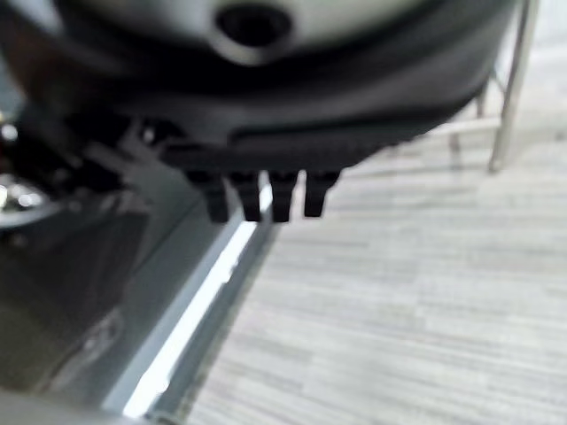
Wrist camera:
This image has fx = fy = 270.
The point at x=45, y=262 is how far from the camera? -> 2.5 inches.
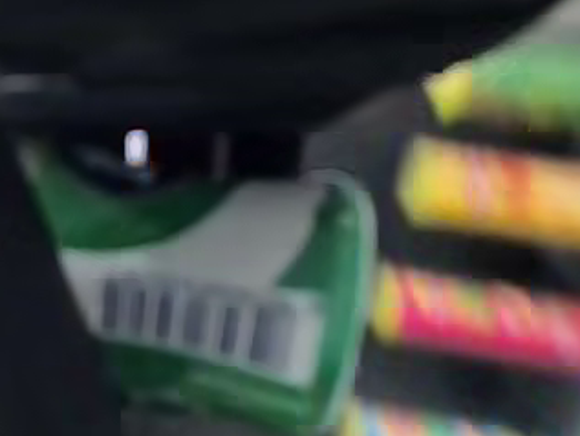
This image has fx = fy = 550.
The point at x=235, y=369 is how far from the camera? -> 3.3 inches.
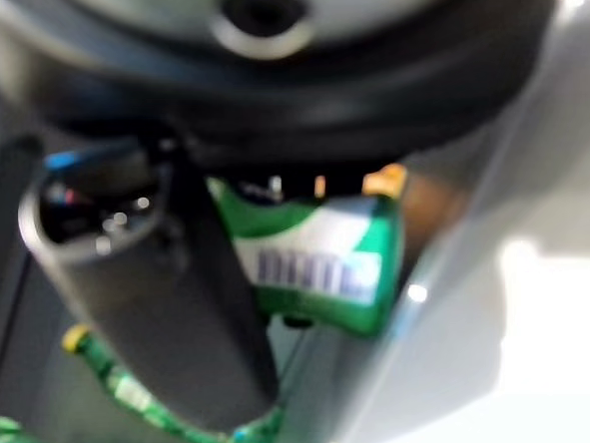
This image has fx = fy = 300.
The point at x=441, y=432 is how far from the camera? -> 3.0 inches.
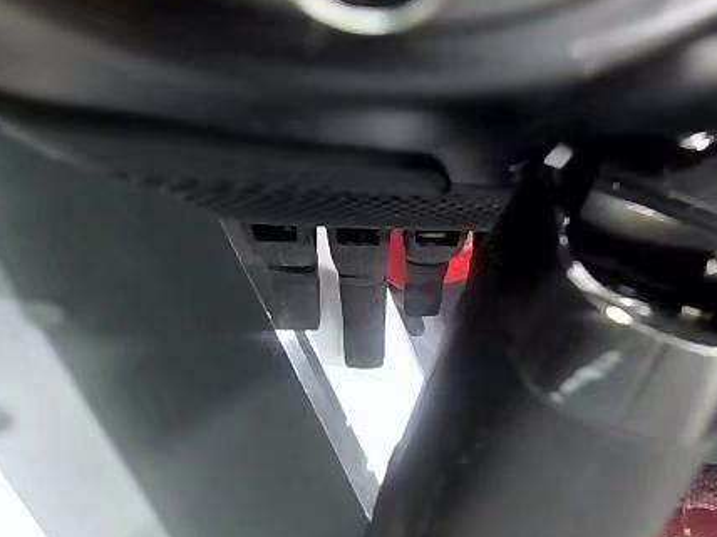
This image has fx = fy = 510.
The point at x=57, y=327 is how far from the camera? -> 17.3 inches.
